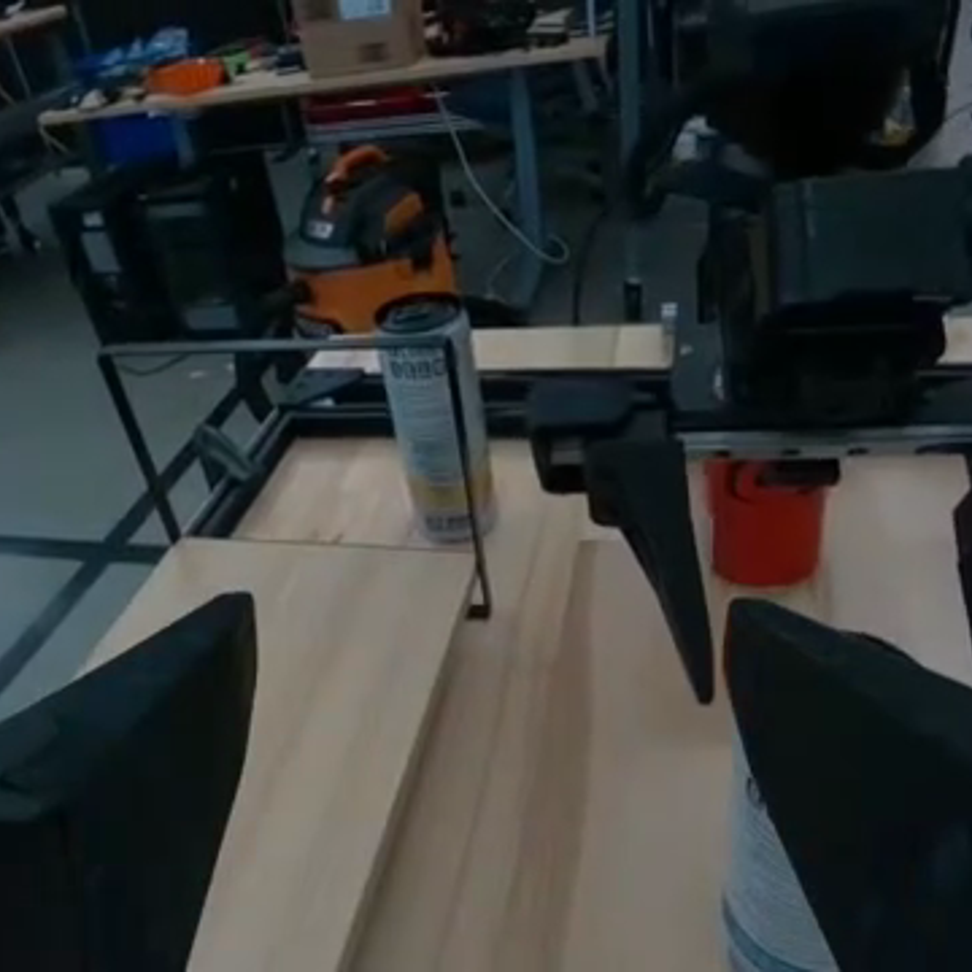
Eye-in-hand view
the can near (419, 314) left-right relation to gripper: left
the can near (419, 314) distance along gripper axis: 16.5 inches
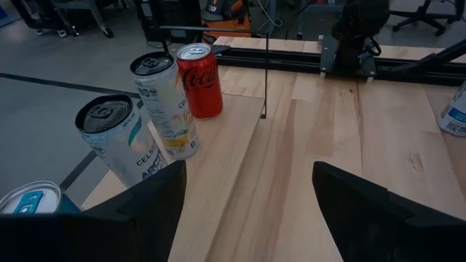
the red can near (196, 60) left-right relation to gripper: left
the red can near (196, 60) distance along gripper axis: 10.8 inches
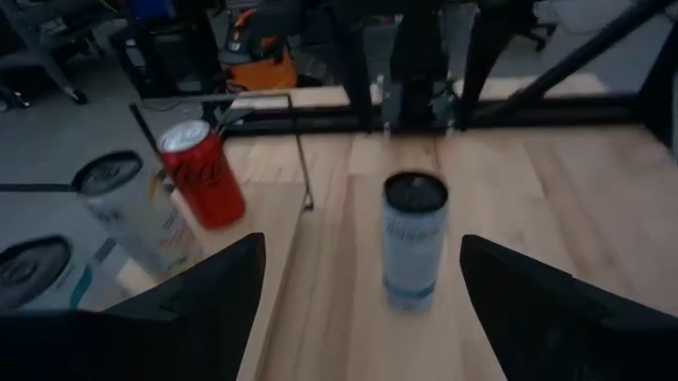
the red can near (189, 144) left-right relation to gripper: left
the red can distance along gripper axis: 9.8 inches
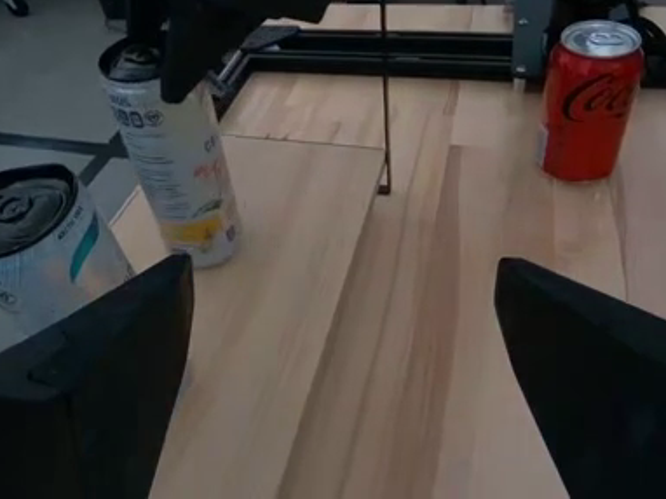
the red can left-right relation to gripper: right
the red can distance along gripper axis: 12.4 inches
